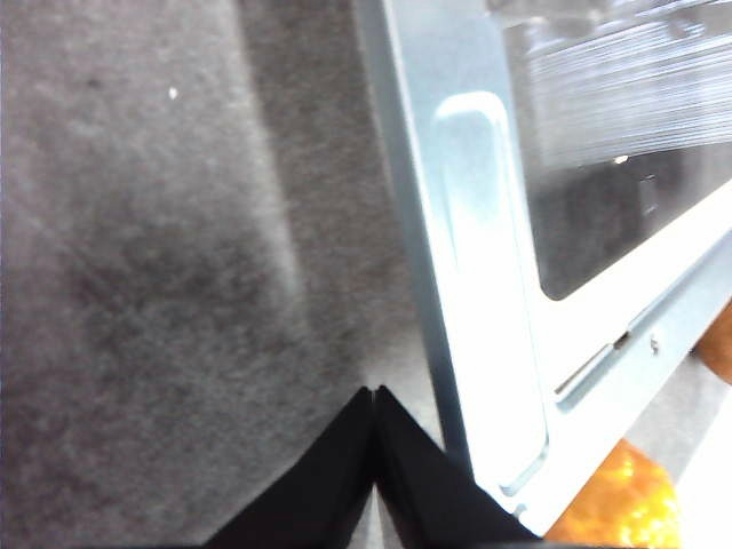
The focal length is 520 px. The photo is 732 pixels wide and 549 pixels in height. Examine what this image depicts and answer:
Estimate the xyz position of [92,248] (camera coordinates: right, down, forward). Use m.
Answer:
(-0.049, -0.005, 0.090)

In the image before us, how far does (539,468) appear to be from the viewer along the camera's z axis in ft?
0.340

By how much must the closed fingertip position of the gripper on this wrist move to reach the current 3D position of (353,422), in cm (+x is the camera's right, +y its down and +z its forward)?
(-0.5, -0.1, -2.2)

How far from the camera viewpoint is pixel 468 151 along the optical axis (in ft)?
0.297

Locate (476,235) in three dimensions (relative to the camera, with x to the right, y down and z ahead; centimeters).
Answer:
(1.8, -0.7, 9.2)

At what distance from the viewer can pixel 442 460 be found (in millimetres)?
85

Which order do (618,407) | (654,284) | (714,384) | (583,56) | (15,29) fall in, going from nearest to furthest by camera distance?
1. (15,29)
2. (618,407)
3. (654,284)
4. (583,56)
5. (714,384)

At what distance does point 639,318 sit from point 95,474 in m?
0.133

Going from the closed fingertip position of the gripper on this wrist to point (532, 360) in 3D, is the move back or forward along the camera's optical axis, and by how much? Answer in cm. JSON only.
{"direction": "back", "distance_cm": 2.0}

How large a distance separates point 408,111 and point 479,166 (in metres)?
0.018

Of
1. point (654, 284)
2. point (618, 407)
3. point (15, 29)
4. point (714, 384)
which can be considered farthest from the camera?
point (714, 384)

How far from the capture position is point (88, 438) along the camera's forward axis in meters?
0.090

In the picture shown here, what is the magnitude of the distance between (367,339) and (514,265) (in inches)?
1.93

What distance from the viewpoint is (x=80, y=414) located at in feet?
0.293

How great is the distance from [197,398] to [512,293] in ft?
0.214

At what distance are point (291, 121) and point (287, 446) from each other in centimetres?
7.4

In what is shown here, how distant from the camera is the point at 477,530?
2.62 inches

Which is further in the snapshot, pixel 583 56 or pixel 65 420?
pixel 583 56

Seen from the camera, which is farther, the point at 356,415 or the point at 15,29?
the point at 356,415

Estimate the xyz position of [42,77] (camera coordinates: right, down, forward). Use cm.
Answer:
(-5.4, -3.2, 8.5)

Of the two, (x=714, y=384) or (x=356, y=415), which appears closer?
(x=356, y=415)

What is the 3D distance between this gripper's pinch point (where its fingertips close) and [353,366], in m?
0.012

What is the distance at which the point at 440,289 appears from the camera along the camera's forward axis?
0.285 ft

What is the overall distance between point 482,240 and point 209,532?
0.079m

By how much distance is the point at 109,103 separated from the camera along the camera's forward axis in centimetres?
9.2

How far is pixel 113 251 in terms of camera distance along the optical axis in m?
0.093

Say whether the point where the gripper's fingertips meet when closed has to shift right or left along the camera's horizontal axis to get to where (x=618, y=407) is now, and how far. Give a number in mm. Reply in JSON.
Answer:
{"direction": "right", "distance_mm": 58}
